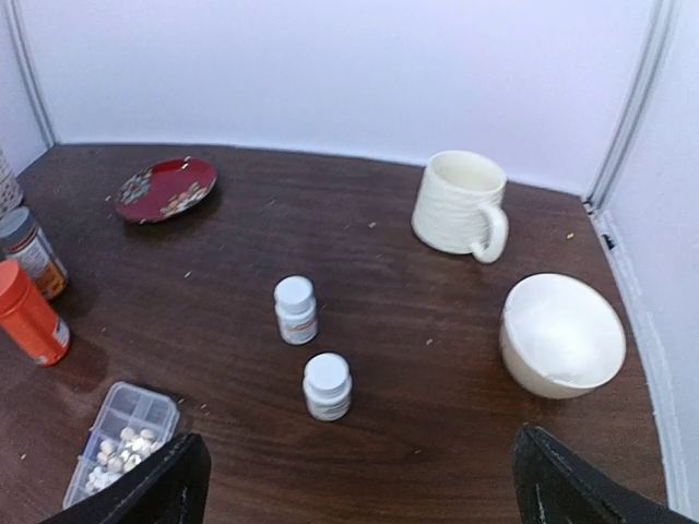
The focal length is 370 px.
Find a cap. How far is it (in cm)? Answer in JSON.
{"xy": [295, 289], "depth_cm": 29.9}
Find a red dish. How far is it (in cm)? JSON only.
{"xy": [161, 191], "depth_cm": 48.5}
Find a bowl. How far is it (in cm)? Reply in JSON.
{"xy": [561, 333], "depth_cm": 31.2}
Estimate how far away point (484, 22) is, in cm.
41.8
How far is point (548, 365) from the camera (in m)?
0.31
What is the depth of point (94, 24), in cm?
48.0
